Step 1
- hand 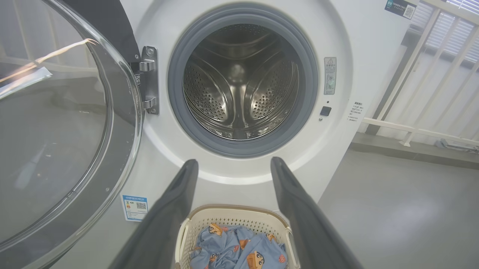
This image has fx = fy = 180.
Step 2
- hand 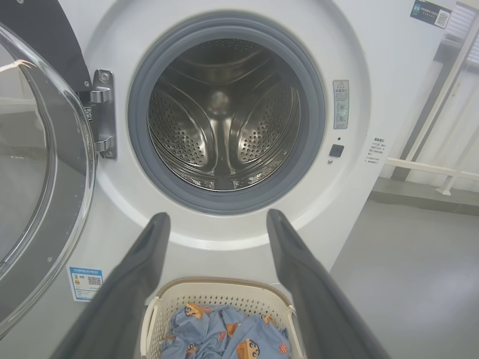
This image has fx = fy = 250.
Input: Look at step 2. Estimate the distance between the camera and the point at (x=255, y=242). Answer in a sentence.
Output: The camera is separated from the point at (x=255, y=242) by 0.517 metres.
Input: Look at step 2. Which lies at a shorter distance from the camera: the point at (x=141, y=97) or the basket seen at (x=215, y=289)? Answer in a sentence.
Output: Weighing the point at (x=141, y=97) against the basket seen at (x=215, y=289) for camera distance, the nearer is the point at (x=141, y=97).
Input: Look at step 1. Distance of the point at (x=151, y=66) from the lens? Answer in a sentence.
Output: The depth of the point at (x=151, y=66) is 0.341 metres.
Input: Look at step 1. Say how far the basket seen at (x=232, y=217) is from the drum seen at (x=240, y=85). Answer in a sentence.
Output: The distance of the basket seen at (x=232, y=217) from the drum seen at (x=240, y=85) is about 0.449 metres.
